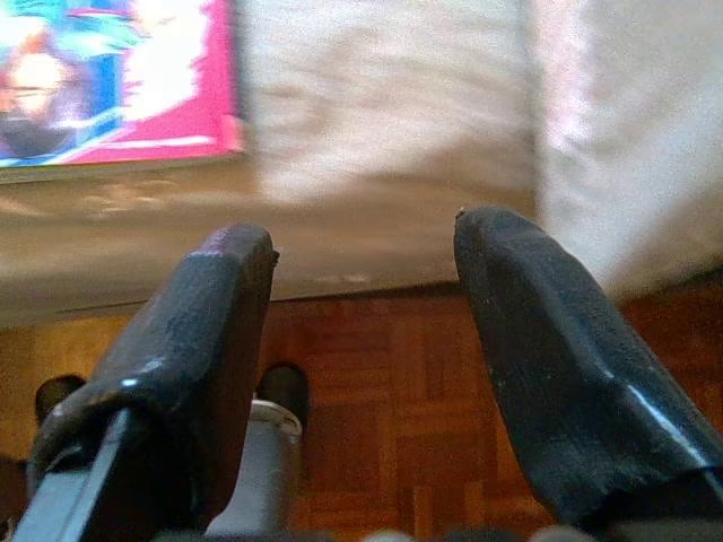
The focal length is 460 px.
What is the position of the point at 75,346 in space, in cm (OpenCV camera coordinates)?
(-41.4, 11.7, 66.5)

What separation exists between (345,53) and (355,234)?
3.63 inches

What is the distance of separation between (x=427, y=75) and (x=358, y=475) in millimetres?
591

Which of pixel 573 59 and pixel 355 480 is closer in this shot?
pixel 573 59

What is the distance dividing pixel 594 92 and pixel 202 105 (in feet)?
0.576

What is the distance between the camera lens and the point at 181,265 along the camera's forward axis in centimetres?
7.0

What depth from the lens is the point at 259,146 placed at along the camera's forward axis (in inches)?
9.00

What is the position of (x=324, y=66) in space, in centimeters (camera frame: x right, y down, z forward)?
(-1.6, -10.1, 22.6)

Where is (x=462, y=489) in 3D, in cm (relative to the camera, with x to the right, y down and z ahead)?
(15.6, 32.8, 66.0)

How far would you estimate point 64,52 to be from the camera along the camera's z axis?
0.224m

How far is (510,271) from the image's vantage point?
0.072m

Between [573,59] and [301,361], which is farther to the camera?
[301,361]

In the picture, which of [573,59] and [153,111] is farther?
[153,111]

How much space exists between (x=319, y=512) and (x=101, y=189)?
0.585 metres

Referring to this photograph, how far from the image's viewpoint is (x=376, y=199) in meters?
0.241

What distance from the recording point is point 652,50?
149 millimetres

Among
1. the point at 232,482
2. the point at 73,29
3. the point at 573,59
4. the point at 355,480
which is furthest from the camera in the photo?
the point at 355,480

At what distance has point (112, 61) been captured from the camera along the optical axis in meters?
0.224

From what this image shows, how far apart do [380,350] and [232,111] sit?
497 millimetres

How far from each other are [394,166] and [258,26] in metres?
0.097

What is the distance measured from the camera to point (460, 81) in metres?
0.227

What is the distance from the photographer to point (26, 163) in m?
0.225

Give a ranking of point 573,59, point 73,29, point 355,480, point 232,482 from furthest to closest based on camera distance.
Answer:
point 355,480, point 73,29, point 573,59, point 232,482
